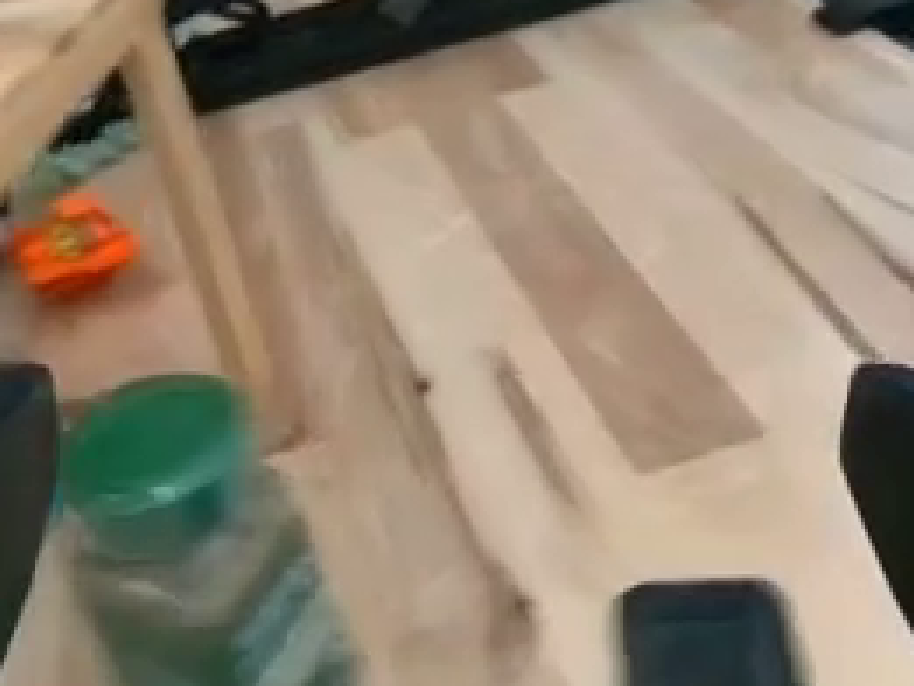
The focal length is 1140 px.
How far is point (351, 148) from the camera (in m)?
0.573
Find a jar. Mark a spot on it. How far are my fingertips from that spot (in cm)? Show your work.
Where the fingertips would meet: at (429, 431), depth ≈ 11.0 cm
Jar: at (201, 589), depth ≈ 23.7 cm
Ahead = object depth - fingertip depth = 23.7 - 11.0 = 12.7 cm
Right of the fingertips ≈ -3.6 cm
Down from the fingertips ≈ 5.6 cm
Total distance = √(ahead² + right² + down²) = √(12.7² + (-3.6)² + 5.6²) = 14.3 cm
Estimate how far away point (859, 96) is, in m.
0.506
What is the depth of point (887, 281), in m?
0.397
